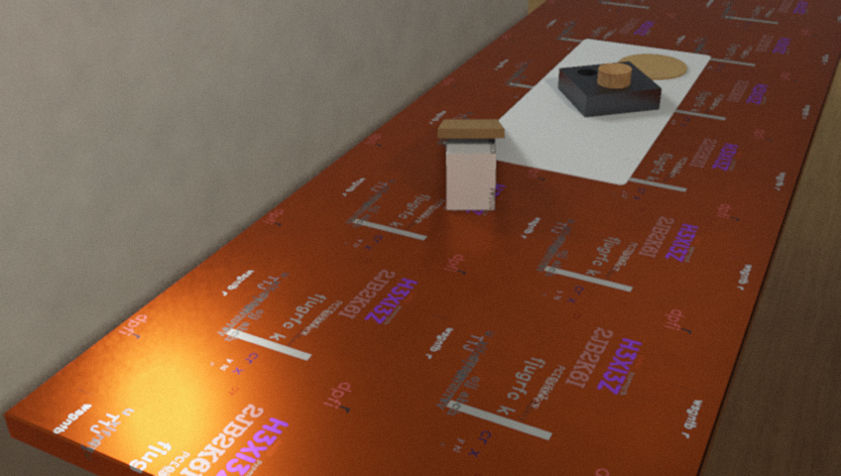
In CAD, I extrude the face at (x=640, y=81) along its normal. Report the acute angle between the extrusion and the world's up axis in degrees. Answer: 0 degrees
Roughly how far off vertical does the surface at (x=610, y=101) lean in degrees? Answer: 0 degrees
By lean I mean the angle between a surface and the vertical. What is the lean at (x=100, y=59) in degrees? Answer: 0 degrees
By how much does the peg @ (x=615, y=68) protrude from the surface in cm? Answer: 2.0cm
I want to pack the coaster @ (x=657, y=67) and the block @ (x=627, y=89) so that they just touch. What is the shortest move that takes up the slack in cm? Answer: 2.0cm
